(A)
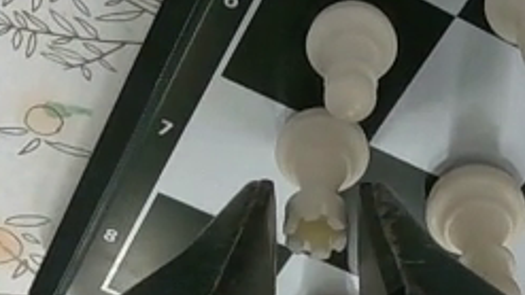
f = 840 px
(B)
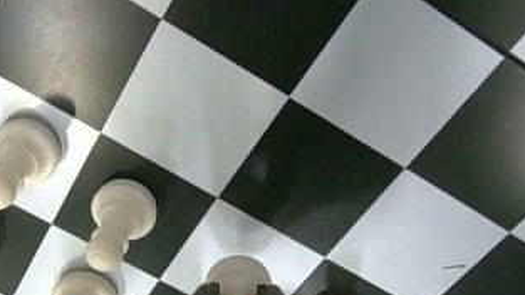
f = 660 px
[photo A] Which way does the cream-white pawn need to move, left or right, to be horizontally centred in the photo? Left
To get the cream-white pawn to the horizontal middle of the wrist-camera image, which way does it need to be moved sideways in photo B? Right
